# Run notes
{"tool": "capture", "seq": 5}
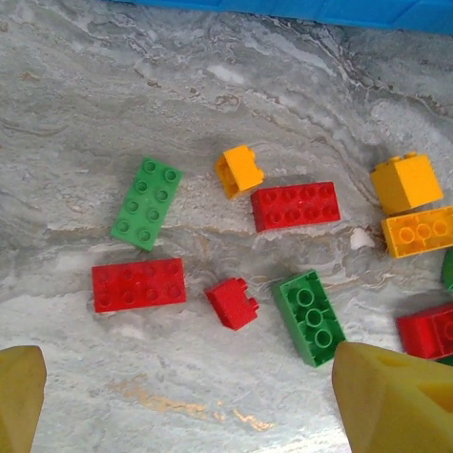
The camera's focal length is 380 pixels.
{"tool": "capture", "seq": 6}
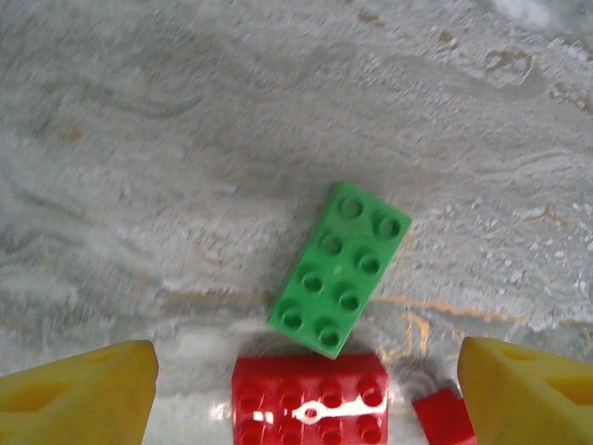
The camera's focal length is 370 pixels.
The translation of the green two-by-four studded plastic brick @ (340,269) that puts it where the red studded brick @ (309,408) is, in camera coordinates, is 1.2 cm left, 5.7 cm down and 0.6 cm forward.
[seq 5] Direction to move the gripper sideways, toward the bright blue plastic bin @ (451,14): right.
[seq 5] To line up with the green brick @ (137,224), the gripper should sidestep left.
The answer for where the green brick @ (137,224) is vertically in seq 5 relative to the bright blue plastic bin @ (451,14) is down.
